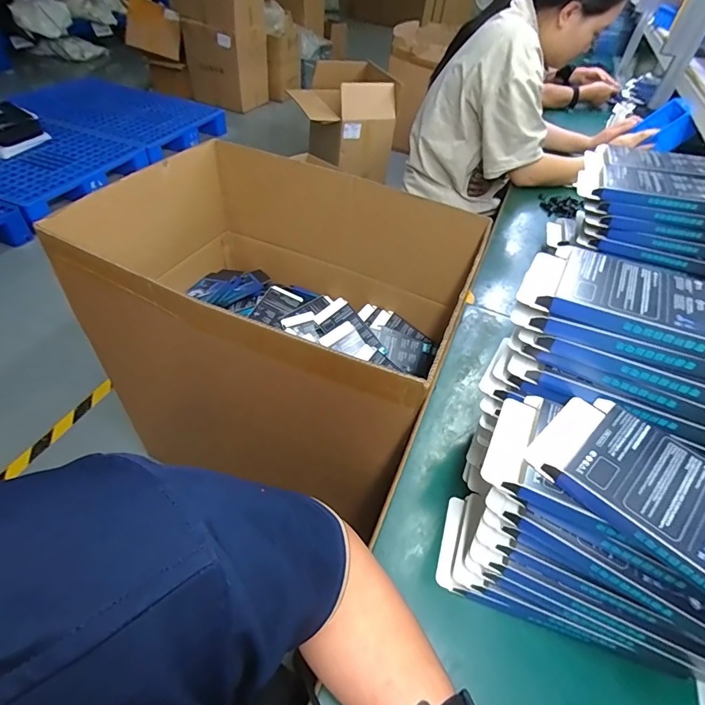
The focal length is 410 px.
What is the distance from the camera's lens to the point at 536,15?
36.36 inches

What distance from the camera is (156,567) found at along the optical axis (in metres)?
0.134

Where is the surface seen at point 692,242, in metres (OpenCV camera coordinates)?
(0.451, -0.145, 0.543)

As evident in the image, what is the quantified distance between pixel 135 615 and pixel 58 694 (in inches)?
0.91

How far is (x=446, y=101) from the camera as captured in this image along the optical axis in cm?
102.2

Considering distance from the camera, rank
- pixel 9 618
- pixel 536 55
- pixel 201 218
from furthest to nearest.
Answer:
pixel 201 218, pixel 536 55, pixel 9 618

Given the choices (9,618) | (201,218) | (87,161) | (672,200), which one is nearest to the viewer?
(9,618)

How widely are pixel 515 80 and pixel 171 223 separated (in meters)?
0.829

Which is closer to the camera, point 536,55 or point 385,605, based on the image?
point 385,605

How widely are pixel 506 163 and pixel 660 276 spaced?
2.459 feet

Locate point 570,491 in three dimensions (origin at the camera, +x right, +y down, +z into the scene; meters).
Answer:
(0.159, 0.101, 0.299)

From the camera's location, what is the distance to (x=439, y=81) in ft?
3.415

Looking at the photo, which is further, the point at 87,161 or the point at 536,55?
the point at 87,161

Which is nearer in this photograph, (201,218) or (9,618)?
(9,618)

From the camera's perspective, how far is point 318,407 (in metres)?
0.674

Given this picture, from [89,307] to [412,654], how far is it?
0.728m

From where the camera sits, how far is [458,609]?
385mm

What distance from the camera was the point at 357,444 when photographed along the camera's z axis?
68.3 cm

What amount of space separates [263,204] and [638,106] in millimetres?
1144

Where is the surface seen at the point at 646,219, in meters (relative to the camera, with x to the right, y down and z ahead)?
(0.392, -0.178, 0.548)

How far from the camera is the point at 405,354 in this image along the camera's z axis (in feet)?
3.368

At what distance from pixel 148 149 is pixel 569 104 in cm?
203.6

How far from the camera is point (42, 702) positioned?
0.109m
